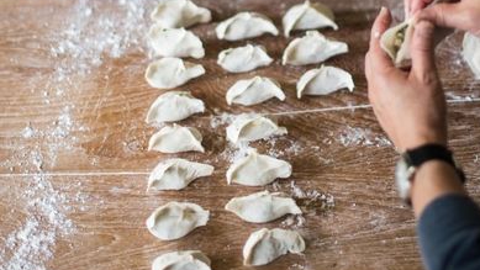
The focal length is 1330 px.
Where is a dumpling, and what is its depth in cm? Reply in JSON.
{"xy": [262, 206], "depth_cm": 143.8}
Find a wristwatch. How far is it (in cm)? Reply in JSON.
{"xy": [416, 162], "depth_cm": 120.8}
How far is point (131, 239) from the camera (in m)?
1.426
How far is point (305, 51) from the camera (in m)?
1.578
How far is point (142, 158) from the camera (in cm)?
148.8
